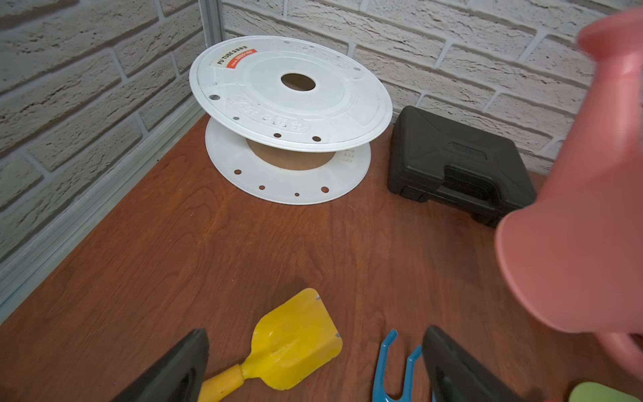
does the gripper need to shift right to line up with the yellow scoop at 292,334
Answer: Nope
What forward distance along the gripper's pointing direction separates the fingertips from the yellow scoop at 292,334?
Answer: 0.09 m
In the end effector's frame, where vertically is the yellow scoop at 292,334 compared with the gripper's line of pointing?
Answer: Down: 0.13 m
